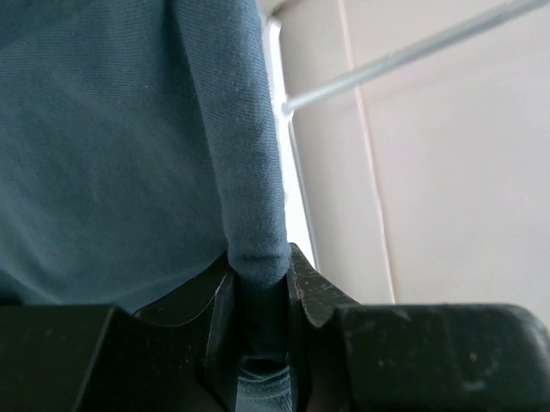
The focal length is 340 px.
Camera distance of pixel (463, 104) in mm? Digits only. 576
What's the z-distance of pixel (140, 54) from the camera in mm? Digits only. 118
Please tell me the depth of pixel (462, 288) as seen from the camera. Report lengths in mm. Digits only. 628
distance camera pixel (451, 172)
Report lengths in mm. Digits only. 604
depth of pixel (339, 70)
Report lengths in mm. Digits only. 697
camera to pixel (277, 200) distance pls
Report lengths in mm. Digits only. 100
